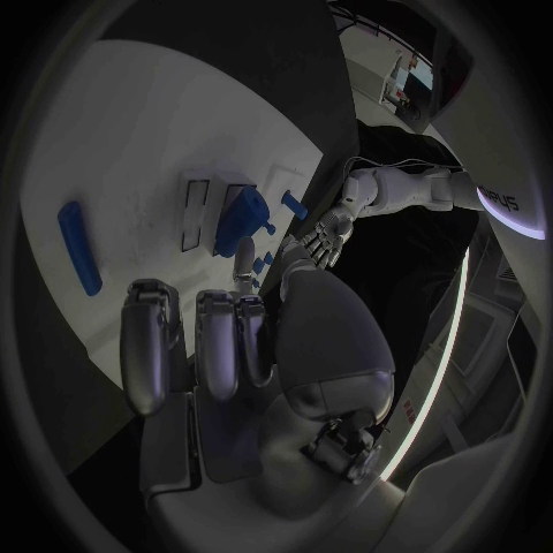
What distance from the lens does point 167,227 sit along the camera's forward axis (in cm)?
10.7

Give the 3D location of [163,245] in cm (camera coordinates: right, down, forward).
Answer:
(-9.2, -2.0, 11.2)

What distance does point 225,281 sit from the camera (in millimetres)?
248

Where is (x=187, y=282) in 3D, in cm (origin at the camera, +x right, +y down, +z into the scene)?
(-9.8, 0.7, 16.4)

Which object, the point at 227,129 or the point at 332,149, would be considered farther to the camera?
the point at 332,149

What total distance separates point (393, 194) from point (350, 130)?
0.19m

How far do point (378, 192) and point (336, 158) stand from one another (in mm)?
148

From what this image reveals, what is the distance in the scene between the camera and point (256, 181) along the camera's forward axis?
16.6 cm

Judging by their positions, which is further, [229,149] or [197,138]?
[229,149]

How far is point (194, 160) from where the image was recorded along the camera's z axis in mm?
95

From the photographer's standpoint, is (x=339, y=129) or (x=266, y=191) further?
(x=339, y=129)

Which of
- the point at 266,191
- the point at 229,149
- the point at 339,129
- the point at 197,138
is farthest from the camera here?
the point at 339,129

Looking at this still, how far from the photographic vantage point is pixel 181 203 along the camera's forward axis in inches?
4.09

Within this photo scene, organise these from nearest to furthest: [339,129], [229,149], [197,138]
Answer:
[197,138] → [229,149] → [339,129]

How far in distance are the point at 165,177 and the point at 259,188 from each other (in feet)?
0.38

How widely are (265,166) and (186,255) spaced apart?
0.12m

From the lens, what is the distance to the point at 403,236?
88.9 centimetres

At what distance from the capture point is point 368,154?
93.9 cm

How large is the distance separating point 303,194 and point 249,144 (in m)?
0.20

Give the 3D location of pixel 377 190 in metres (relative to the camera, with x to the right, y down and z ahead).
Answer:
(0.299, -0.193, 0.356)

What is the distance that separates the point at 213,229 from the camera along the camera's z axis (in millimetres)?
140

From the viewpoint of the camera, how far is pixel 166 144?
72 mm

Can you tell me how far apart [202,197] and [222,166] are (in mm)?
30
